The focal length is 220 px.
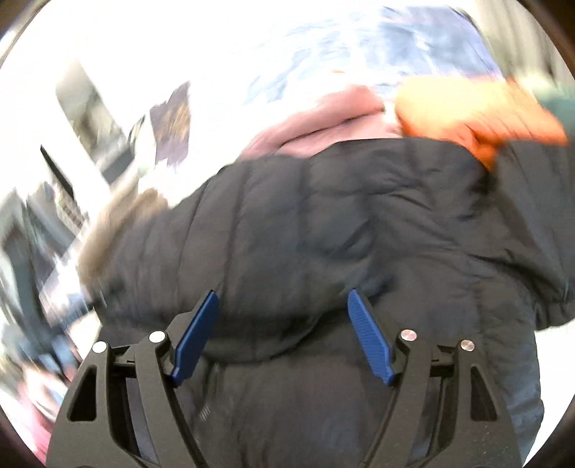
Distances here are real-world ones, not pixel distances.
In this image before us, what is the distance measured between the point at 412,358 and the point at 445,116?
0.260 meters

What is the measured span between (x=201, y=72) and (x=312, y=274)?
125.2cm

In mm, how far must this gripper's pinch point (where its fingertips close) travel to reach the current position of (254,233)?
59

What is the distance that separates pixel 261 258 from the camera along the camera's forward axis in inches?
6.22

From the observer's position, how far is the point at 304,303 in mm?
149

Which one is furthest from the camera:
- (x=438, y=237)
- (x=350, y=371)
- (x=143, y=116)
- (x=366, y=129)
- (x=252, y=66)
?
(x=143, y=116)

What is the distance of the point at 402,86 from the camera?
0.327 meters

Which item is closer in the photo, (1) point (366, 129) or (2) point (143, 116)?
(1) point (366, 129)

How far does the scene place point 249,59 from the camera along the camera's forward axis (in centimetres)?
79.4

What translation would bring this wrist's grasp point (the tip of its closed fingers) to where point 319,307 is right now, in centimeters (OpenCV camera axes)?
(2.2, 1.2, 1.3)

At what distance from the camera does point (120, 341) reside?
179 millimetres

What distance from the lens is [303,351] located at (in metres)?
0.126

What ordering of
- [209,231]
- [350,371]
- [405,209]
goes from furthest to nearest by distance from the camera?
[209,231], [405,209], [350,371]

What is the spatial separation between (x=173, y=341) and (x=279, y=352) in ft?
0.275

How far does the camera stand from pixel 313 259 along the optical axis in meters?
0.162

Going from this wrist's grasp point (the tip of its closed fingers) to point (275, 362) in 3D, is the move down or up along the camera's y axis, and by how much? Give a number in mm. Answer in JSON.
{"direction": "down", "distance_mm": 47}

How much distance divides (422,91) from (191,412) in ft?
1.562

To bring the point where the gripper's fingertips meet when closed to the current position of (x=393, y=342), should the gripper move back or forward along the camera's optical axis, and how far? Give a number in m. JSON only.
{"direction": "back", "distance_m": 0.064}

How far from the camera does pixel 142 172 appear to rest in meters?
1.321

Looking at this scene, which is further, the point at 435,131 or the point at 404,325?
the point at 435,131

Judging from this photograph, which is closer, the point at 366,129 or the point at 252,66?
the point at 366,129

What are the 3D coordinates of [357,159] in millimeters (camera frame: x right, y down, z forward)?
(73, -77, 209)

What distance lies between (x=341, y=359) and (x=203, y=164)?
76.9 cm

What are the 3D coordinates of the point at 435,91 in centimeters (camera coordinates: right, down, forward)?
(21.3, -20.5, 21.2)

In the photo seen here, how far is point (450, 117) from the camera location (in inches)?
6.71

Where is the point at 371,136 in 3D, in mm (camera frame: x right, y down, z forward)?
(109, -126, 248)
